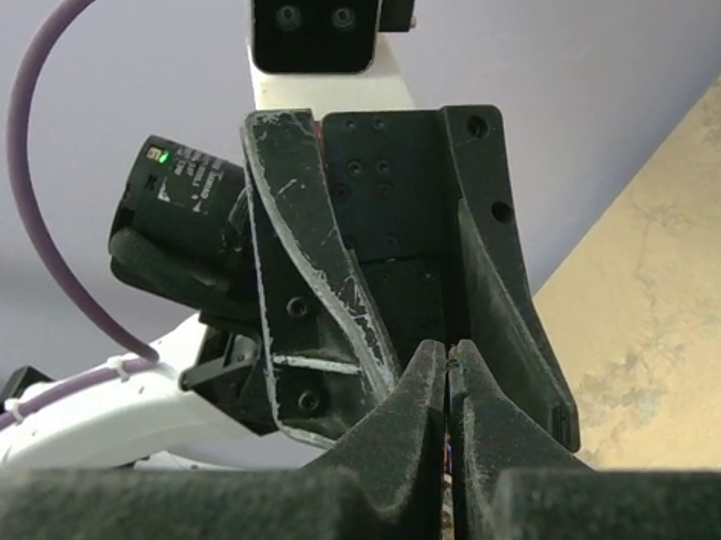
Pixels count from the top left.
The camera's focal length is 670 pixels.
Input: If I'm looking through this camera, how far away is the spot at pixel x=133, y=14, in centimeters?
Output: 61.0
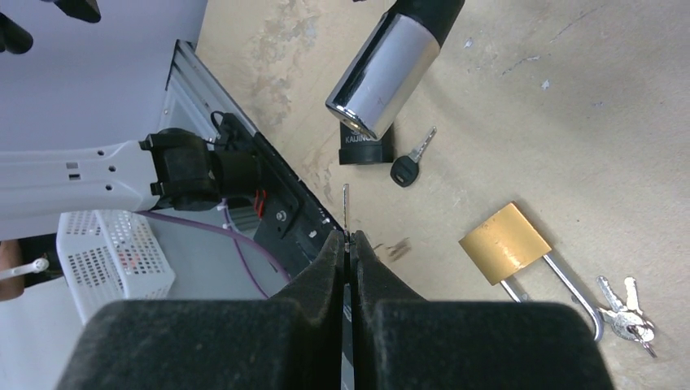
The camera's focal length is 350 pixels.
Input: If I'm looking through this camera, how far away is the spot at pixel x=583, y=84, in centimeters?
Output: 24.1
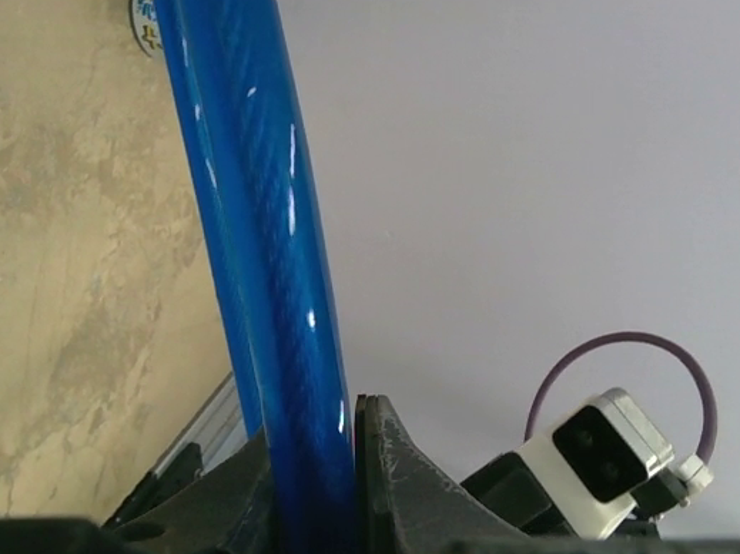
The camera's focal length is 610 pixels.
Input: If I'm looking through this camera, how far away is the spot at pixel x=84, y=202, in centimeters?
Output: 44.6
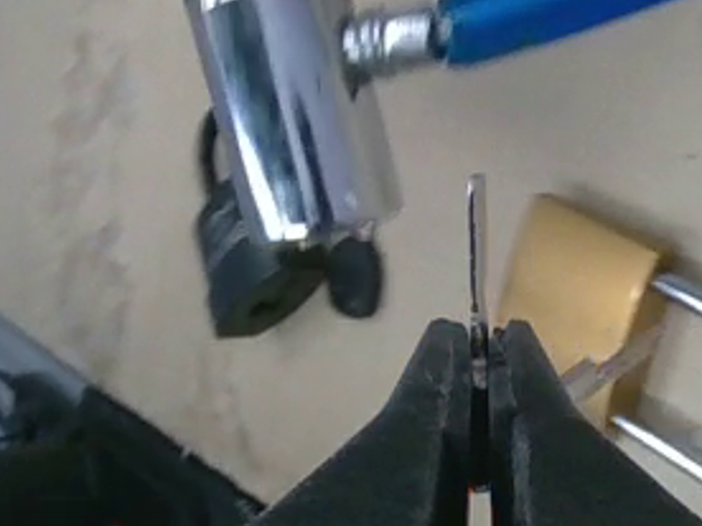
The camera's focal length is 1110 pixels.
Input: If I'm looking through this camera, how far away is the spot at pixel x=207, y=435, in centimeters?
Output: 49.3
